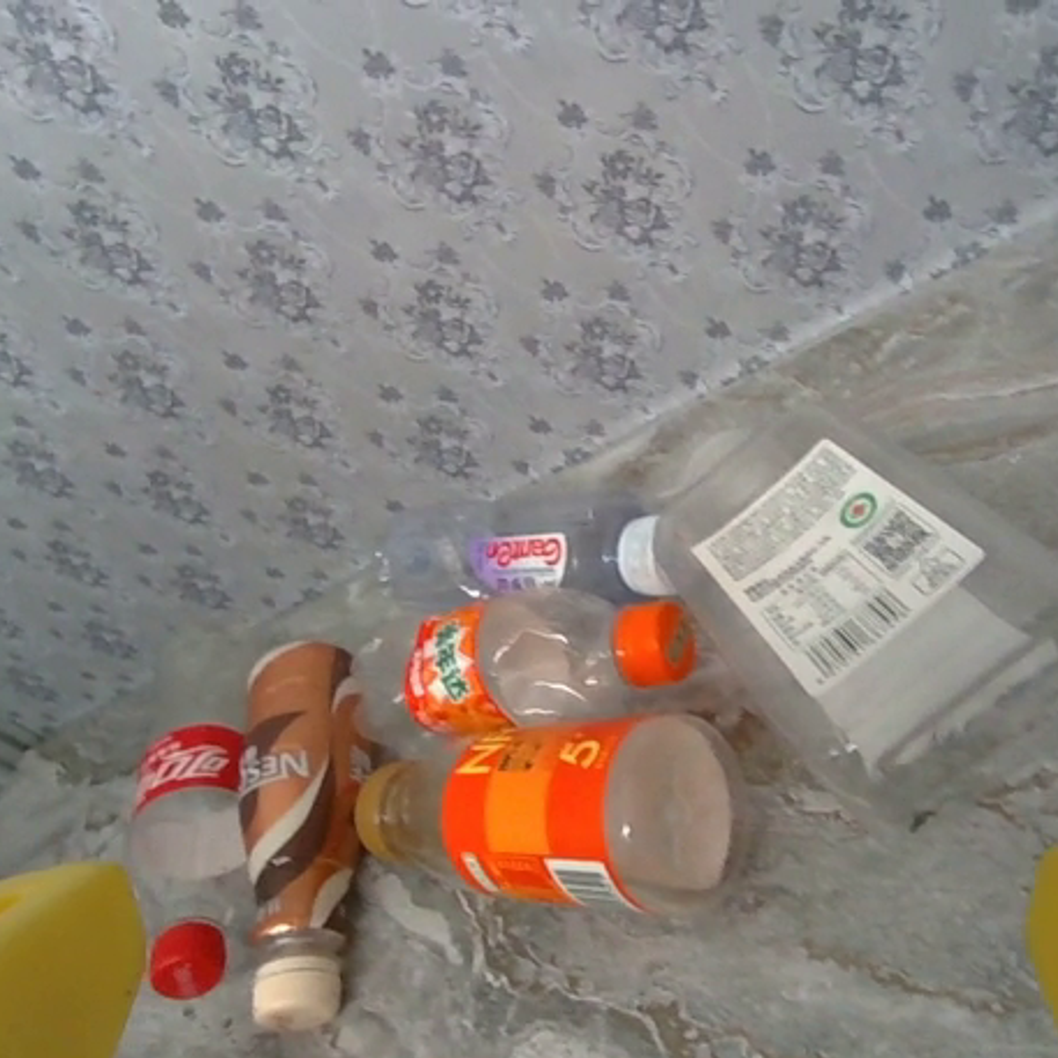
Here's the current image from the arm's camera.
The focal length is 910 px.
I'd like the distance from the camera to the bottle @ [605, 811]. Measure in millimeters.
252 mm.
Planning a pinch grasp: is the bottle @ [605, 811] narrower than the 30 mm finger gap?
No.
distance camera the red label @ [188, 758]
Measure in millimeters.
443 mm.
